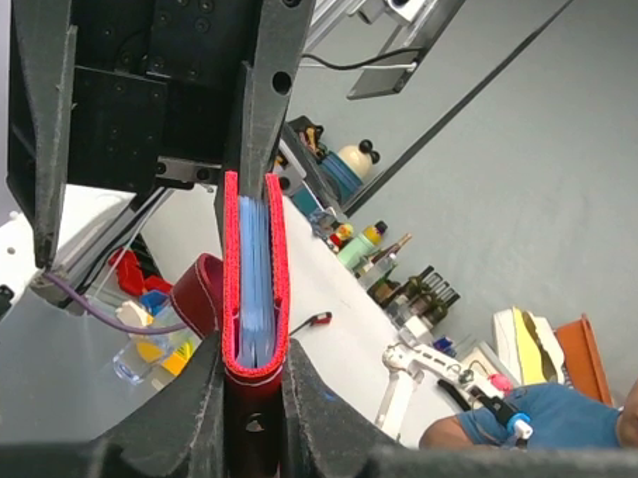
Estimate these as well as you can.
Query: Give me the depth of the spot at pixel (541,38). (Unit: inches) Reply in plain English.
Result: From where the picture was taken, the spot at pixel (541,38) is about 124.8 inches away.
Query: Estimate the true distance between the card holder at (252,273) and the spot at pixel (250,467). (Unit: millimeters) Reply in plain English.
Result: Measured in 3D, the distance from the card holder at (252,273) to the spot at pixel (250,467) is 43 millimeters.
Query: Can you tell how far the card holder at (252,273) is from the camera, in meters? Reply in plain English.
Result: The distance from the camera to the card holder at (252,273) is 0.127 meters.
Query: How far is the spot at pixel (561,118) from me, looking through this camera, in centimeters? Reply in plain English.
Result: Along the camera's viewing axis, the spot at pixel (561,118) is 291.1 centimeters out.
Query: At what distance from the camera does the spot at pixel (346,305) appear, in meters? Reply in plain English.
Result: The spot at pixel (346,305) lies at roughly 2.592 meters from the camera.
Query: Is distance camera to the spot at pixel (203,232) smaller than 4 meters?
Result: Yes
